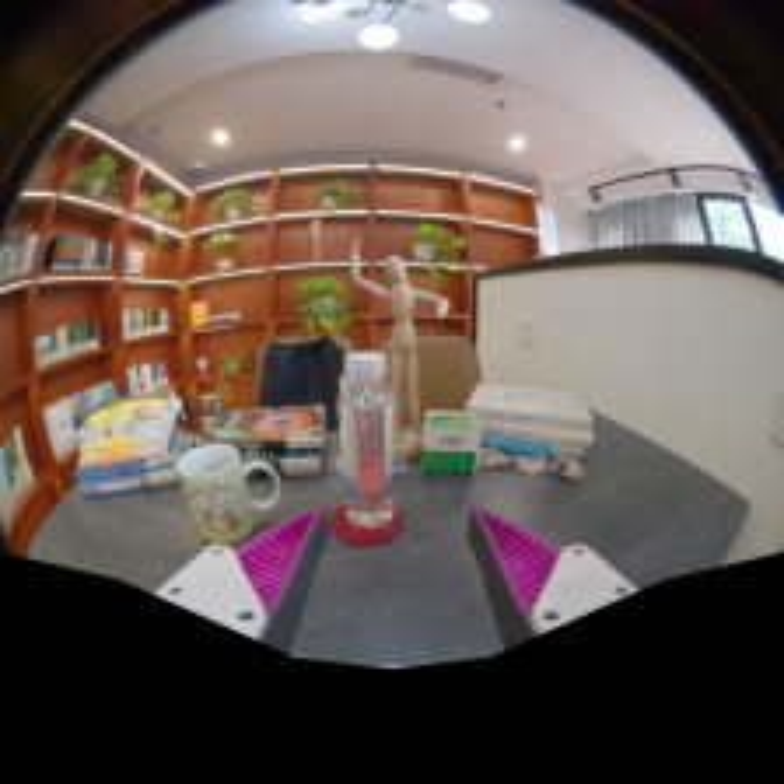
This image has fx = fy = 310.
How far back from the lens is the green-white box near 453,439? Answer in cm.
Somewhere near 43.1 centimeters.
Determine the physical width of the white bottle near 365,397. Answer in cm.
Roughly 4.9 centimeters.
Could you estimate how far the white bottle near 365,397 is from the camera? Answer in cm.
28.7 centimeters, roughly.
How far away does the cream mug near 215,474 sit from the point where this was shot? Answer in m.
Somewhere near 0.256 meters.
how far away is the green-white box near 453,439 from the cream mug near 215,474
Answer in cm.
Close to 31.5 centimeters.
